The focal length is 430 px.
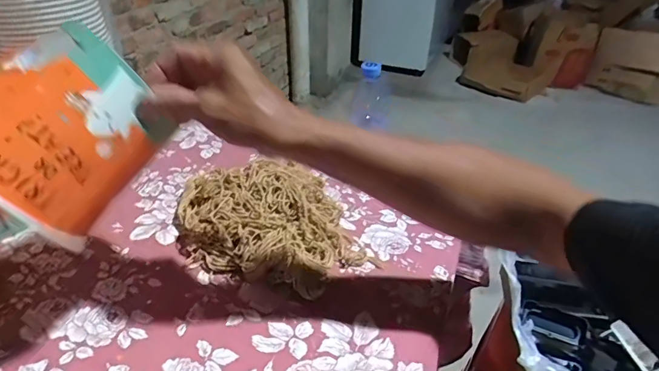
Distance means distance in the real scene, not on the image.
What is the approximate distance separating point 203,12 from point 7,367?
168.0 cm

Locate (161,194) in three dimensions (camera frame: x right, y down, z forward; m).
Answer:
(-0.254, 0.014, 0.645)

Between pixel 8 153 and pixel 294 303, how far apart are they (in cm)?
30.0

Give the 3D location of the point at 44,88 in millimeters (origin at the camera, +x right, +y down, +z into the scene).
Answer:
(-212, -72, 316)

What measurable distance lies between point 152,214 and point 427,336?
0.406 meters

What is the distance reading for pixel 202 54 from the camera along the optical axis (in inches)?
13.55

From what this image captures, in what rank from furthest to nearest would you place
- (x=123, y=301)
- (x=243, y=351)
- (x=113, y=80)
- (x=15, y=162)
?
(x=123, y=301) → (x=243, y=351) → (x=113, y=80) → (x=15, y=162)

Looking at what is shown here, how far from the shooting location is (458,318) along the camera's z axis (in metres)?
0.973

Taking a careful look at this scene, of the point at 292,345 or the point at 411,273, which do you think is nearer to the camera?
the point at 292,345

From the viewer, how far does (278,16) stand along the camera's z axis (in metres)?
2.442

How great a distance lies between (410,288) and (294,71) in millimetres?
2345

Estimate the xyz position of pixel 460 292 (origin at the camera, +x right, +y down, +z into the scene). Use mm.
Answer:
(276, 225, 896)

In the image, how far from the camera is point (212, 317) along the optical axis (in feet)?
1.529

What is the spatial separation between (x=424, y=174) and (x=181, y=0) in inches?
63.83

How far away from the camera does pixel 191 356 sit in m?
0.425

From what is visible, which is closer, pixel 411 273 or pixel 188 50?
pixel 188 50

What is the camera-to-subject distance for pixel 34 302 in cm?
47.3

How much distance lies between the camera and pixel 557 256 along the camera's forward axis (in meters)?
0.356

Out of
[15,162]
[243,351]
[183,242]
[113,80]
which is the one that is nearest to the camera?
[15,162]

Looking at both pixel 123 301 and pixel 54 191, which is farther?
pixel 123 301

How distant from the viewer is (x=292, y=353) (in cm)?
43.2

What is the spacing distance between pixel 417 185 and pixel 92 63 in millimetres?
280

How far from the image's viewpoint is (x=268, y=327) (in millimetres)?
454
